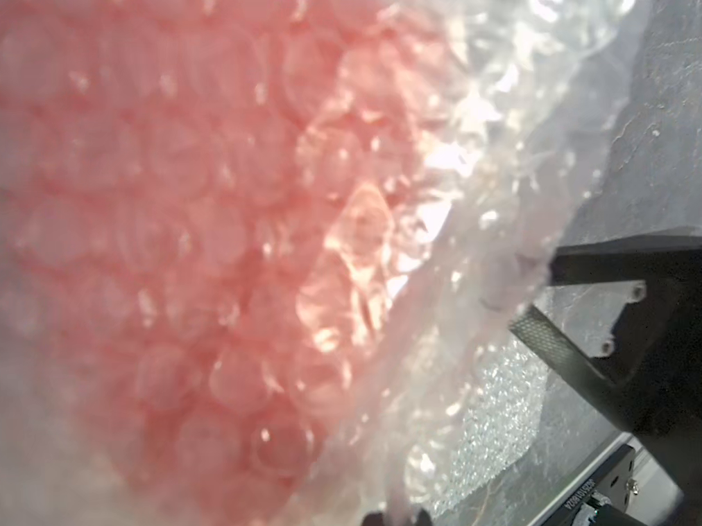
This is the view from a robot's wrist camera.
In this picture, how far from the camera is pixel <677, 127>? -> about 37.7 cm
Depth of pixel <638, 156> minus depth of pixel <653, 262>? -> about 21.0 cm
Estimate the distance from the camera to pixel <694, 263>. -> about 12.5 cm
Give the 3D distance separating pixel <694, 263> and pixel <653, 262>. -> about 1.2 cm
what's the real distance pixel <675, 441> to pixel <677, 127> -> about 35.0 cm
